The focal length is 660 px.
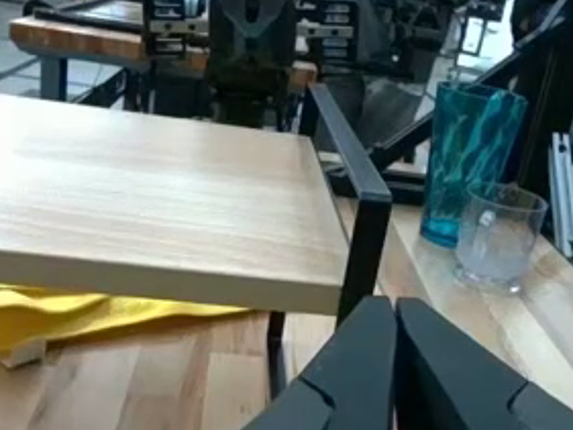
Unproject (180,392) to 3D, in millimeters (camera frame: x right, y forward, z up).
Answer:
(-61, 394, -104)

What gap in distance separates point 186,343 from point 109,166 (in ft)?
0.572

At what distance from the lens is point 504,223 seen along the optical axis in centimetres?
57.2

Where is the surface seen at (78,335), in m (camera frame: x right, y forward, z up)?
(-0.132, 0.433, -0.077)

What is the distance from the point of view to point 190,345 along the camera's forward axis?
1.445ft

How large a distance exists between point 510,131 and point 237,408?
1.351ft

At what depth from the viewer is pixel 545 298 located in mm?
584

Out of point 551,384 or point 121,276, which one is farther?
point 551,384

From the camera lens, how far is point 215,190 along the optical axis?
0.298 meters

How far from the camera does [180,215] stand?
10.44 inches

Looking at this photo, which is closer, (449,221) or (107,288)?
(107,288)

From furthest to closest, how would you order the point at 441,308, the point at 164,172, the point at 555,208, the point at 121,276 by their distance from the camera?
the point at 555,208 > the point at 441,308 > the point at 164,172 > the point at 121,276

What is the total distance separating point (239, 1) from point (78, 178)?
36.0cm

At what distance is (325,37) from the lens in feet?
1.953

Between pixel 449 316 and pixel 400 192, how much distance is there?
277 mm

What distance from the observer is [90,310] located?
43.8 cm

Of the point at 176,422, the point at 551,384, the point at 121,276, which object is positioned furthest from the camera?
the point at 551,384

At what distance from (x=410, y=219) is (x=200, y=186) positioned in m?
0.469

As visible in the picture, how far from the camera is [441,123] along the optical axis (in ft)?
2.156

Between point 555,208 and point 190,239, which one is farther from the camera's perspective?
point 555,208

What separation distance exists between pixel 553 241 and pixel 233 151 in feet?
1.639

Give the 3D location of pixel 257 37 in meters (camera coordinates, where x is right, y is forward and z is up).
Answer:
(-0.024, 0.587, 0.157)

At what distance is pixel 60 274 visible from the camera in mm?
225
